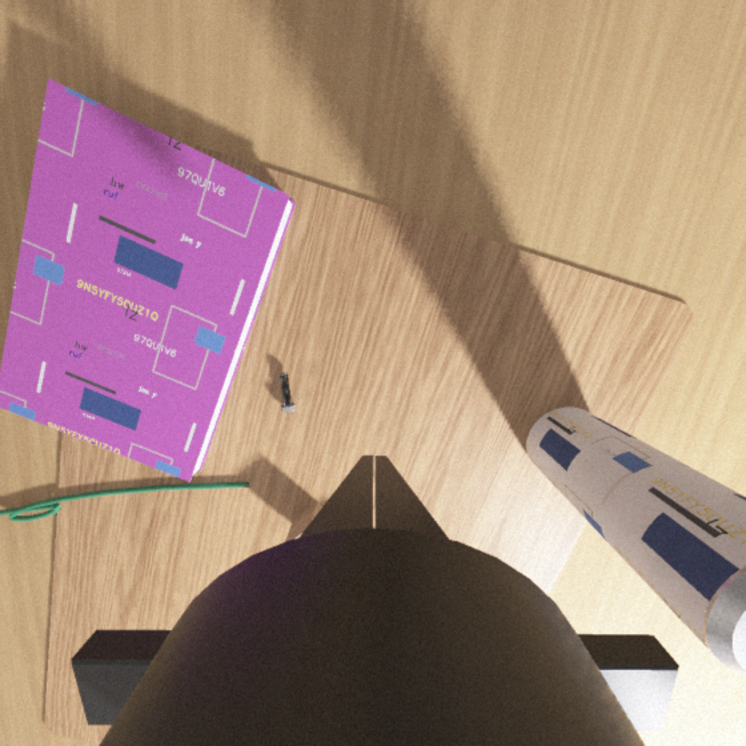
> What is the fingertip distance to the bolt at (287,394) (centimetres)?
9.8 cm
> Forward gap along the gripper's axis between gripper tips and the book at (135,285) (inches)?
2.7 in
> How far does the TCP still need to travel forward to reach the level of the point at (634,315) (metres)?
0.079 m
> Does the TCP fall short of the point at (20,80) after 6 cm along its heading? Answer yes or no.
yes
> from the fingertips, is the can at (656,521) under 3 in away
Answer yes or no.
no
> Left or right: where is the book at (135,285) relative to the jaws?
left
